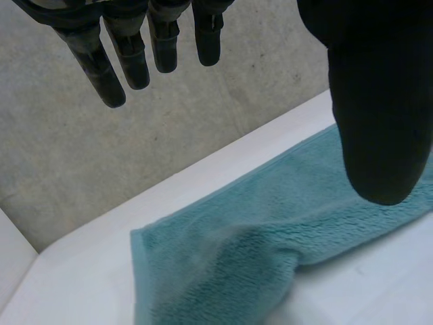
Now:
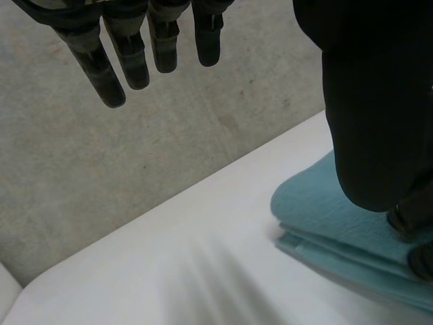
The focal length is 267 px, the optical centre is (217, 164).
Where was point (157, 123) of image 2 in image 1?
[169, 95]
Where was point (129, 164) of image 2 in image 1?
[141, 136]
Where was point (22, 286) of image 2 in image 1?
[38, 252]
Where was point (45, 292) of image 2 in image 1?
[62, 255]
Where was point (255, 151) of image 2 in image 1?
[265, 125]
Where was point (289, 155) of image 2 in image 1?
[300, 126]
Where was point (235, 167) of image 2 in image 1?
[246, 140]
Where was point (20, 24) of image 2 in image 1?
out of view
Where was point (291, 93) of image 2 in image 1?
[302, 67]
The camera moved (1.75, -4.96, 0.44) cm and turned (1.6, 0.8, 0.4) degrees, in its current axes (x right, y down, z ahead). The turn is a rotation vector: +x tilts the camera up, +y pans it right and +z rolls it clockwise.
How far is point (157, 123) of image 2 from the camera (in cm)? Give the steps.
In image 1: (169, 95)
Lens distortion: small
Without the rotation = (169, 95) rotated by (-1.6, -0.8, -0.4) degrees = (165, 103)
Disparity in y = 103 − 123 = -20 px
Pixels from centre = 103 − 164 = -61 px
Depth = (focal length × move down − pixels from centre × move ahead) / disparity = (267 × (-4.96) − (-61) × 0.44) / (-20) = (-1324.32 − (-26.84)) / (-20) = -1297.48 / (-20) = 64.9 cm
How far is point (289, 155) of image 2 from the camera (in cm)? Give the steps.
In image 1: (300, 126)
Lens distortion: small
Without the rotation = (300, 126) rotated by (-1.6, -0.8, -0.4) degrees = (295, 133)
Disparity in y = 133 − 155 = -22 px
Pixels from centre = 133 − 164 = -31 px
Depth = (focal length × move down − pixels from centre × move ahead) / disparity = (267 × (-4.96) − (-31) × 0.44) / (-22) = (-1324.32 − (-13.64)) / (-22) = -1310.68 / (-22) = 59.6 cm
